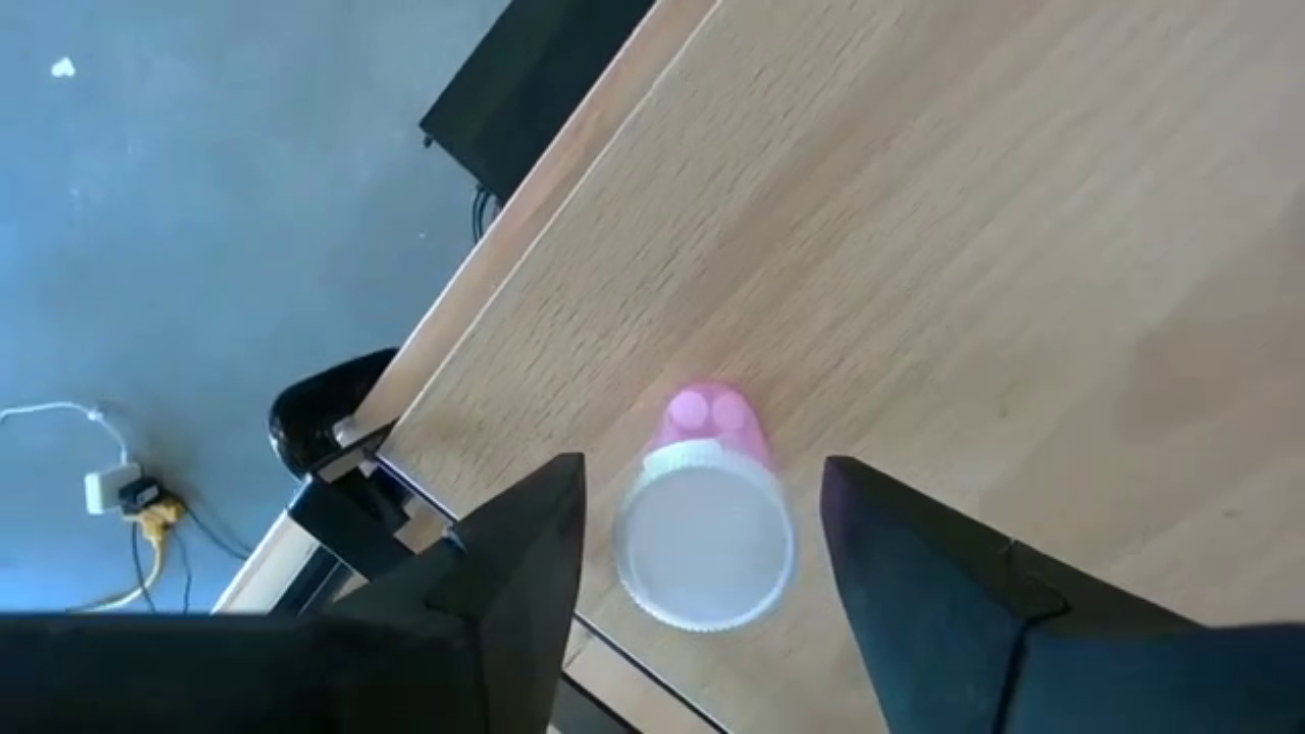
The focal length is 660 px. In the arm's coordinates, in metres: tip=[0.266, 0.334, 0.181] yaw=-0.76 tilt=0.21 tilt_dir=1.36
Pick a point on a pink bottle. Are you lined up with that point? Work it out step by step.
Pink bottle: at (706, 539)
Where the gripper would land: (717, 487)
Gap right in the picture ≈ -0.001 m
Gap up in the picture ≈ -0.002 m
Picture right, in the arm's axes = (cos(yaw), sin(yaw)) = (cos(-0.76), sin(-0.76)) = (0.725, -0.689)
Picture up, in the arm's axes = (-sin(yaw), cos(yaw)) = (0.689, 0.725)
Move = gap right · picture right + gap up · picture up = -0.001 · (0.725, -0.689) + (-0.002) · (0.689, 0.725) = (-0.002, -0.001) m
Target = tip + move = (0.266, 0.334) + (-0.002, -0.001) = (0.264, 0.333) m
Length of the move = √((-0.002)² + (-0.001)²) = 0.002 m
Lined up (within 0.02 m)? 0.002 < 0.02, so yes
